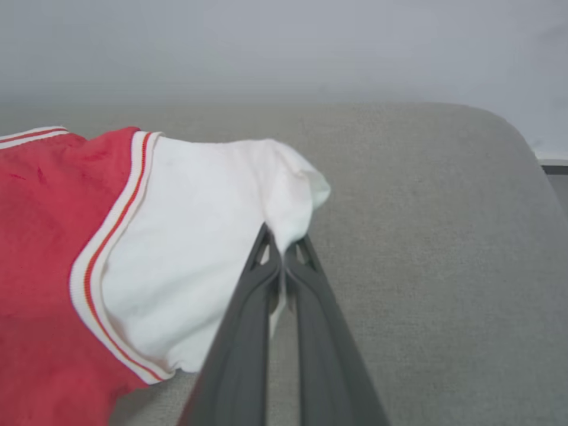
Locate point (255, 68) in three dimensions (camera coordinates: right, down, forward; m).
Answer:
(-0.051, -0.258, 0.507)

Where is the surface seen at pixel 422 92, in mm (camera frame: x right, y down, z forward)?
(265, -232, 549)

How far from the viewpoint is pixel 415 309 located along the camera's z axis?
0.827 feet

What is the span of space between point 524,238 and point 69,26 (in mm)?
685

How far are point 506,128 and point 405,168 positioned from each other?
0.573 ft

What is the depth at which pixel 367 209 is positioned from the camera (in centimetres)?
29.7

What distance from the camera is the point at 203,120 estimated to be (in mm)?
363

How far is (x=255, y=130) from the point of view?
13.83 inches

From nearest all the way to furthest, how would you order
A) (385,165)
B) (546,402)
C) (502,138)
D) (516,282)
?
1. (546,402)
2. (516,282)
3. (385,165)
4. (502,138)

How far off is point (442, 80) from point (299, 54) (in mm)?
271

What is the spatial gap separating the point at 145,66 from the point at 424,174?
19.46 inches

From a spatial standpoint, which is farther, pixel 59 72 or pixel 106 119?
pixel 59 72

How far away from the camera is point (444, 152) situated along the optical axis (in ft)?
1.105

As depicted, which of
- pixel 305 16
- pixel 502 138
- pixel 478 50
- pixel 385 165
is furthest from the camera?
pixel 478 50

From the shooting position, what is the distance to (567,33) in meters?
0.447

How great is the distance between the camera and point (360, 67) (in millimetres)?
507

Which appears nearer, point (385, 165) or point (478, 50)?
point (385, 165)

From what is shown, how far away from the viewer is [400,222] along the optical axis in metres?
0.290

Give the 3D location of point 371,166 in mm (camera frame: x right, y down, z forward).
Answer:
(98, -52, 323)

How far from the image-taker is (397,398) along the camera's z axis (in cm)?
22.2

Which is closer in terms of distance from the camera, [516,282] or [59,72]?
[516,282]

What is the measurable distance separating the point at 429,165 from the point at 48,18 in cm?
60.0

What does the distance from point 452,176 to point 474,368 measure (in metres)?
0.191
